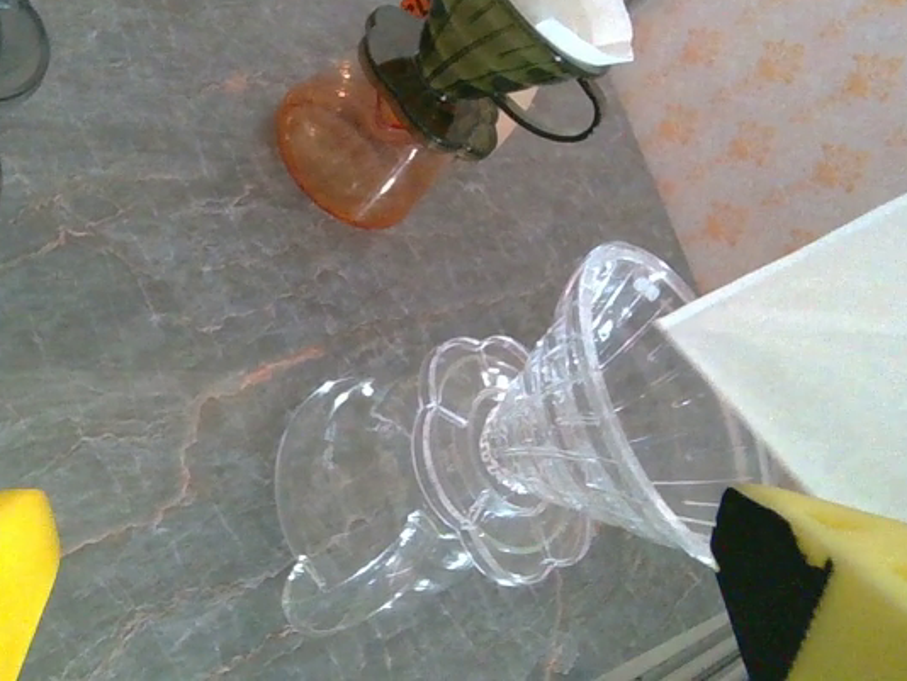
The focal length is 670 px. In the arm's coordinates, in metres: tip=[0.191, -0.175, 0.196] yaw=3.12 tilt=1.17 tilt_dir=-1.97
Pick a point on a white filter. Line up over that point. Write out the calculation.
White filter: at (811, 345)
Where the gripper would land: (10, 628)
Offset right in the image ≈ 0.143 m
Offset up in the image ≈ 0.064 m
Image right, in the arm's axes = (cos(yaw), sin(yaw)) = (cos(3.12), sin(3.12)) = (-1.000, 0.022)
Image up, in the arm's axes = (-sin(yaw), cos(yaw)) = (-0.022, -1.000)
Move = offset right × image right + offset up × image up = 0.143 × (-1.000, 0.022) + 0.064 × (-0.022, -1.000) = (-0.144, -0.061) m
New position = tip + move = (0.191, -0.175) + (-0.144, -0.061) = (0.047, -0.236) m
Distance to move = √((-0.144)² + (-0.061)²) = 0.156 m
Already lined up (within 0.02 m)? 0.156 ≥ 0.02, so no
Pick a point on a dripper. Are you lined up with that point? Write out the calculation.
Dripper: at (501, 503)
Where the gripper would land: (10, 628)
Offset right in the image ≈ 0.130 m
Offset up in the image ≈ 0.041 m
Image right, in the arm's axes = (cos(yaw), sin(yaw)) = (cos(3.12), sin(3.12)) = (-1.000, 0.022)
Image up, in the arm's axes = (-sin(yaw), cos(yaw)) = (-0.022, -1.000)
Move = offset right × image right + offset up × image up = 0.130 × (-1.000, 0.022) + 0.041 × (-0.022, -1.000) = (-0.131, -0.038) m
New position = tip + move = (0.191, -0.175) + (-0.131, -0.038) = (0.060, -0.213) m
Distance to move = √((-0.131)² + (-0.038)²) = 0.136 m
Lined up (within 0.02 m)? 0.136 ≥ 0.02, so no
